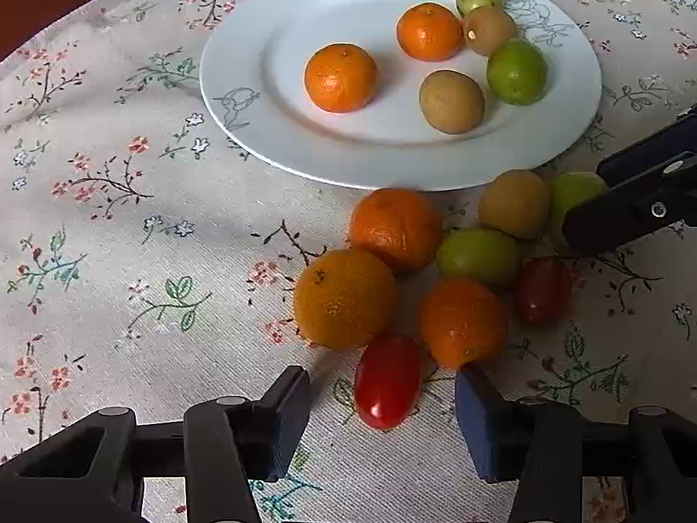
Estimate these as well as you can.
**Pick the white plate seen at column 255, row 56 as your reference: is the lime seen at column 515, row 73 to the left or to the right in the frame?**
Right

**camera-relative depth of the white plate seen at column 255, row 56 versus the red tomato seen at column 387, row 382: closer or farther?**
Farther

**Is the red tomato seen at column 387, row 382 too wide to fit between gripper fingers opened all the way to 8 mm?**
Yes

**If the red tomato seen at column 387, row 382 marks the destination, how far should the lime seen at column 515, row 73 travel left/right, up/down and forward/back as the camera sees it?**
Left: 58 mm, down: 118 mm and back: 70 mm

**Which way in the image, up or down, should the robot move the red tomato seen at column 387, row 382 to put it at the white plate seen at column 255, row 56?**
Up

